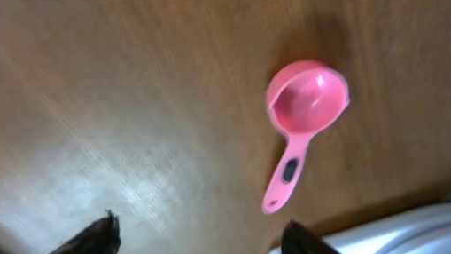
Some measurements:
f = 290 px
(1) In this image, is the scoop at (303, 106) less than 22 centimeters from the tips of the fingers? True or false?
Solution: True
